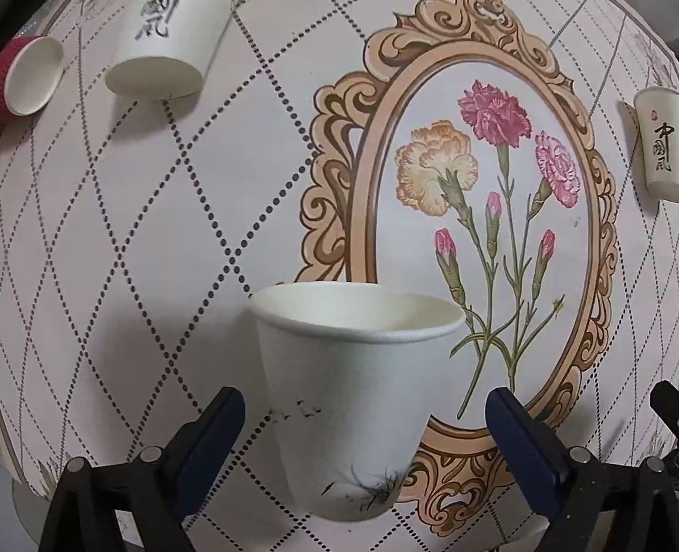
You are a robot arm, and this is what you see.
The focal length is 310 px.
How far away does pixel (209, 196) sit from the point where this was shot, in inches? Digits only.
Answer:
5.4
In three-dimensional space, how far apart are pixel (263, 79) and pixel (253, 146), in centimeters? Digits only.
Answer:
4.1
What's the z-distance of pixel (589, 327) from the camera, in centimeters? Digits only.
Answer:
15.5
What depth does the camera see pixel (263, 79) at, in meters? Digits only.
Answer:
0.136
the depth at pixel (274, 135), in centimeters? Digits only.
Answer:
13.8
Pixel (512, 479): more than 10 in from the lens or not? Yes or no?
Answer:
No
